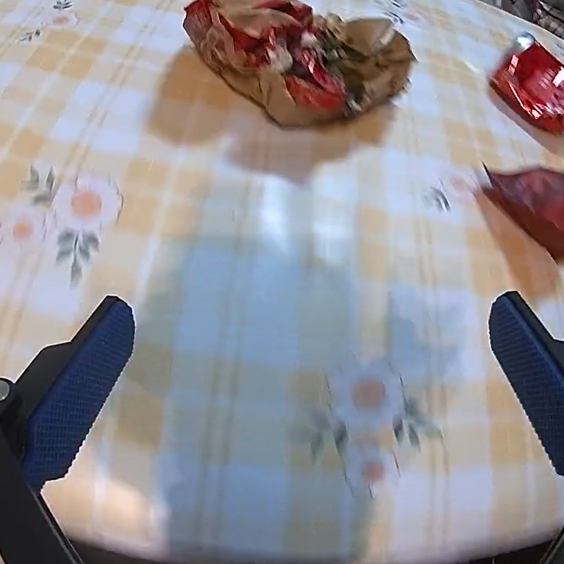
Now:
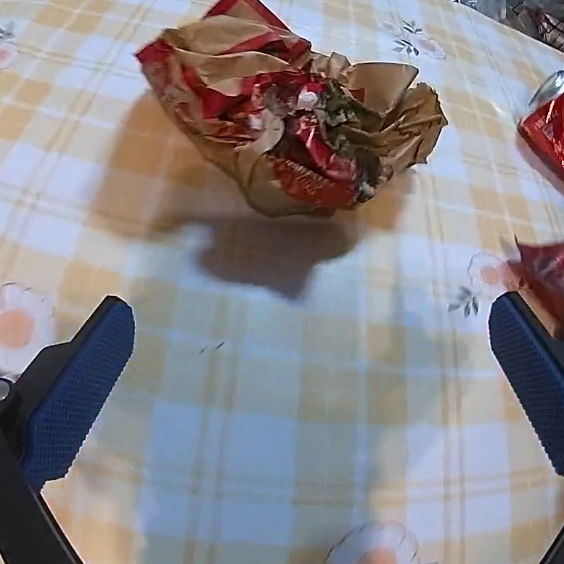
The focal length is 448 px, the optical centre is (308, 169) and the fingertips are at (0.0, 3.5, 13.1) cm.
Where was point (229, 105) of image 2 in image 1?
[252, 44]
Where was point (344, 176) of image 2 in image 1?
[336, 90]
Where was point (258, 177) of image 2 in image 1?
[274, 91]
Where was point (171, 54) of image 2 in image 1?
[211, 6]
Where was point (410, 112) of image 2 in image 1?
[387, 52]
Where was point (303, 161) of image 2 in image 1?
[307, 78]
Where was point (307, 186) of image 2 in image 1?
[309, 95]
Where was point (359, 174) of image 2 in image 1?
[348, 93]
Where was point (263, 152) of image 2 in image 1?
[278, 72]
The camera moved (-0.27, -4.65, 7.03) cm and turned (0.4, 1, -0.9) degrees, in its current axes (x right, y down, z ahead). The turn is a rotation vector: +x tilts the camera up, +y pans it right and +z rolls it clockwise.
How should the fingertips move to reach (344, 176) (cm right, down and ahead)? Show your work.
In image 1: (336, 90)
Lens distortion: small
Without the rotation = (336, 90) rotated by (-0.4, -1, 0.9) degrees = (329, 94)
Parallax in y = 94 − 176 = -82 px
Pixels from centre = 94 − 169 = -75 px
Depth = (focal length × move down − pixels from centre × move ahead) / parallax = (448 × (-4.65) − (-75) × 7.03) / (-82) = (-2083.2 − (-527.25)) / (-82) = -1555.95 / (-82) = 19.0 cm
Right of the camera = (x − centre x) × depth / focal length = (344 − 308) × 19.0 / 448 = 1.5 cm
Down from the camera = (y − centre y) × depth / focal length = (176 − 169) × 19.0 / 448 = 0.3 cm
Offset = (right, down, depth) − fingertips = (1.5, 0.3, 19.0) − (0.0, 3.5, 13.1) = (1.5, -3.2, 5.9) cm
Would the fingertips close on that exact spot? no
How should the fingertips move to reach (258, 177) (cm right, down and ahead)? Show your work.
In image 1: (274, 91)
Lens distortion: small
Without the rotation = (274, 91) rotated by (-0.4, -1, 0.9) degrees = (267, 94)
Parallax in y = 94 − 177 = -83 px
Pixels from centre = 94 − 169 = -75 px
Depth = (focal length × move down − pixels from centre × move ahead) / parallax = (448 × (-4.65) − (-75) × 7.03) / (-83) = (-2083.2 − (-527.25)) / (-83) = -1555.95 / (-83) = 18.7 cm
Right of the camera = (x − centre x) × depth / focal length = (258 − 308) × 18.7 / 448 = -2.1 cm
Down from the camera = (y − centre y) × depth / focal length = (177 − 169) × 18.7 / 448 = 0.3 cm
Offset = (right, down, depth) − fingertips = (-2.1, 0.3, 18.7) − (0.0, 3.5, 13.1) = (-2.1, -3.2, 5.6) cm
Would the fingertips close on that exact spot? no
